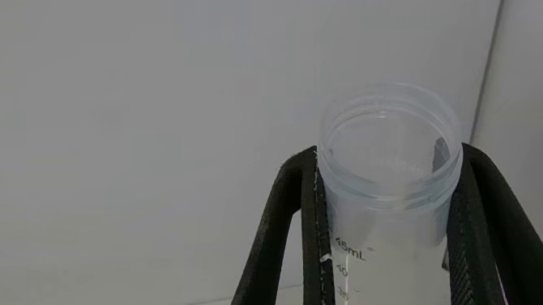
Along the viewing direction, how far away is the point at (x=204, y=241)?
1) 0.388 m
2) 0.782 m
1) 0.388 m

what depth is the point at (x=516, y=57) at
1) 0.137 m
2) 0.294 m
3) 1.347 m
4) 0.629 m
2) 0.294 m

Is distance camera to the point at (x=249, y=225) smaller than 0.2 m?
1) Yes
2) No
2) No

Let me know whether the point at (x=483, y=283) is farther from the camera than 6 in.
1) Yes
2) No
2) No

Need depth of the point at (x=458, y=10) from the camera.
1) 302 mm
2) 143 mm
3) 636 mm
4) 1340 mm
1) 302 mm

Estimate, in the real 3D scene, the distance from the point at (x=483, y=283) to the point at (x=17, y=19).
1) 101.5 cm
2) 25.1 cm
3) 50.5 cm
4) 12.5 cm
2) 25.1 cm

